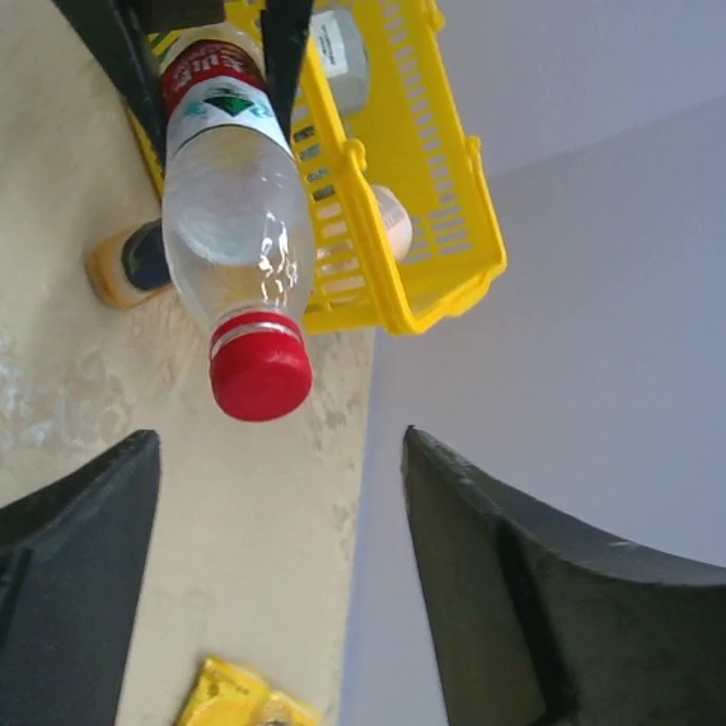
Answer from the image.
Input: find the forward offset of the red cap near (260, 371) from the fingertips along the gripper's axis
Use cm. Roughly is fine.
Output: 3 cm
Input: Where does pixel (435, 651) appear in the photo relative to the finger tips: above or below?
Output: Below
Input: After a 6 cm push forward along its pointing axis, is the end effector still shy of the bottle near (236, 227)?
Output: Yes
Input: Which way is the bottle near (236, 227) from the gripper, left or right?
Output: Left
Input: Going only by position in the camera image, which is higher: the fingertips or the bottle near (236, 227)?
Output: The bottle near (236, 227)
